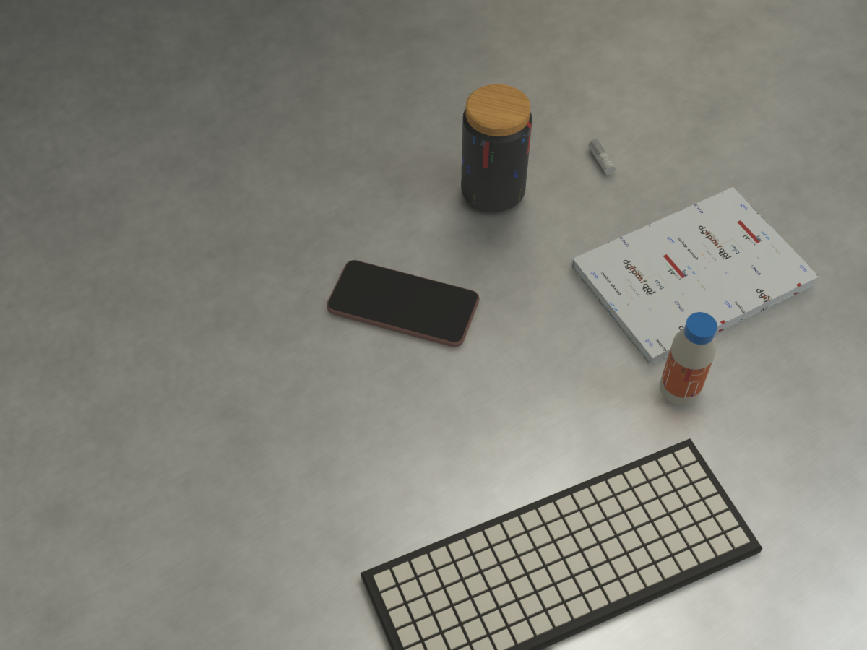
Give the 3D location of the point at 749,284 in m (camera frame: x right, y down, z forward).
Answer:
(0.352, -0.045, 1.191)

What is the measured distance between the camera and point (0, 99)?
4.568 ft

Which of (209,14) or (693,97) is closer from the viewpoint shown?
(693,97)

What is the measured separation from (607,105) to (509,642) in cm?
72.6

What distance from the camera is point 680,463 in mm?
1062

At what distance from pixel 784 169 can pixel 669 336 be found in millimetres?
316

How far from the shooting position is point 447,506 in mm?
1052

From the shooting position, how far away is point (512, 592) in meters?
0.985

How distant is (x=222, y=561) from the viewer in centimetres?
101.9

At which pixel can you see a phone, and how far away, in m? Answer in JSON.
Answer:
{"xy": [403, 302], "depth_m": 1.187}

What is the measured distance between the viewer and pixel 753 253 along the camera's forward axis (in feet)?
3.991

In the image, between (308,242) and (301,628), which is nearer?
(301,628)

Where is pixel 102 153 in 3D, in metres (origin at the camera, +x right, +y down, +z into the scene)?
(-0.414, -0.214, 1.335)

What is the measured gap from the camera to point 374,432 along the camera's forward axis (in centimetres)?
110.0

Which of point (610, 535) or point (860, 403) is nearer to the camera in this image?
point (610, 535)

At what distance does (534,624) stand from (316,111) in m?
0.725

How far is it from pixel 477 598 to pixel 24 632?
416 mm

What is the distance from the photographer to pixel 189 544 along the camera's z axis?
3.378 ft

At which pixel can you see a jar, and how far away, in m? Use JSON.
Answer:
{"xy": [495, 147], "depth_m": 1.182}
